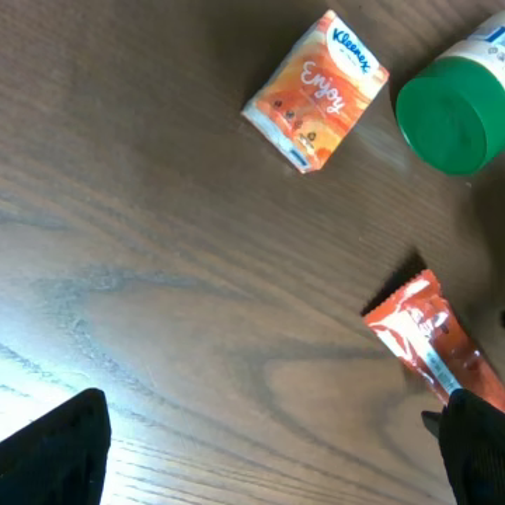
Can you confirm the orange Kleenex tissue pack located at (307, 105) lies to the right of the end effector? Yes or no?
yes
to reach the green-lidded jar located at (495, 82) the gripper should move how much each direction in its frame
To get to the green-lidded jar located at (495, 82): 119 mm to the right, 48 mm up and 186 mm forward.
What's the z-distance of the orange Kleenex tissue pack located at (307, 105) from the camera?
Around 241 mm.
